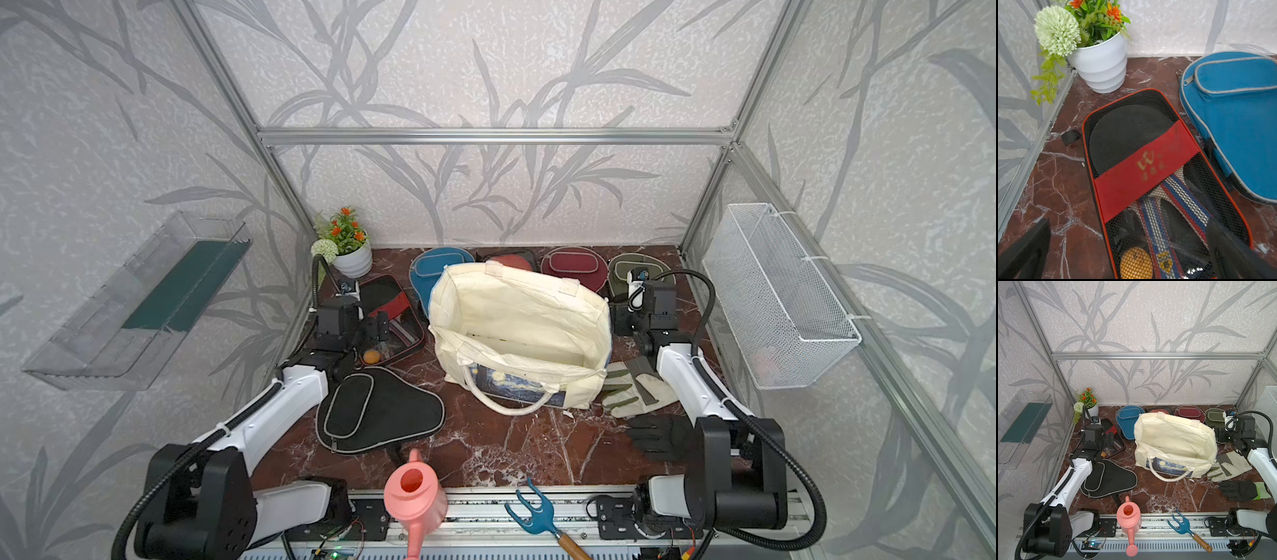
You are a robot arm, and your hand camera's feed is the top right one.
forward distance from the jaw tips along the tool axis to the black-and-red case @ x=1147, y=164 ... 130 mm
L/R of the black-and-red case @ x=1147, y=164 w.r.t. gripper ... right
